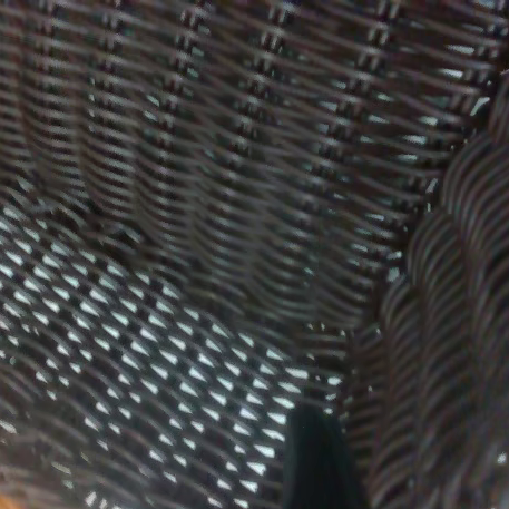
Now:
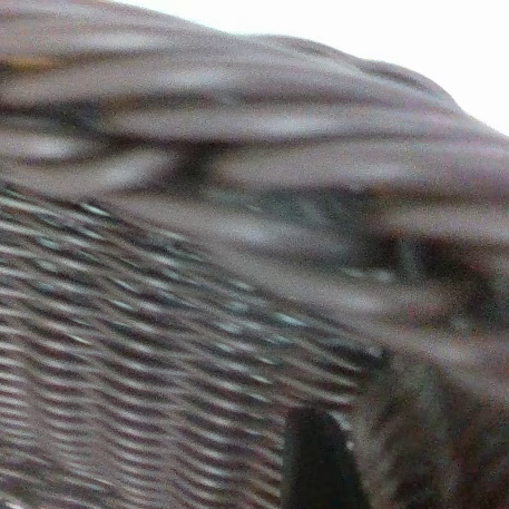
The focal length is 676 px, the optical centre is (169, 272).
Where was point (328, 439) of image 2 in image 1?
on the gripper
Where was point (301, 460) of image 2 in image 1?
on the gripper
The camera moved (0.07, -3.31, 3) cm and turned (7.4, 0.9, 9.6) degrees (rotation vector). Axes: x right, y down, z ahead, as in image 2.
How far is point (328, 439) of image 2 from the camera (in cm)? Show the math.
Match in image 1: it moves with the camera, so can't triangulate
Depth ≈ 11.0 cm
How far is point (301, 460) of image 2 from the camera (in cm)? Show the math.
Match in image 1: it moves with the camera, so can't triangulate
Depth ≈ 10.3 cm
